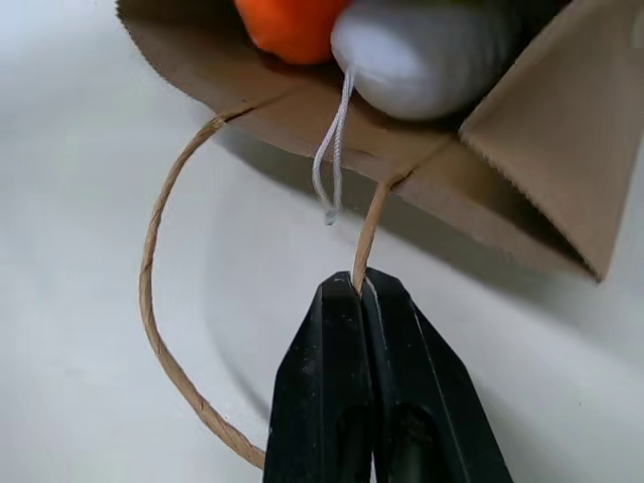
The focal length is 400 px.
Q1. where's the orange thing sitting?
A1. in the brown paper bag

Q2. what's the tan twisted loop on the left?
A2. It's a twisted-paper carry handle.

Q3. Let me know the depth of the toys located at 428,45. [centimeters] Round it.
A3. Approx. 13 centimetres.

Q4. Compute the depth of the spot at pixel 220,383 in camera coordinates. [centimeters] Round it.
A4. Approx. 13 centimetres.

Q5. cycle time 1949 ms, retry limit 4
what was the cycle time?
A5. The cycle time was 1949 ms.

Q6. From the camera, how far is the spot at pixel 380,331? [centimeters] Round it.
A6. Approx. 7 centimetres.

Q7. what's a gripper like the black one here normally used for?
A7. It's used to grasp and move objects.

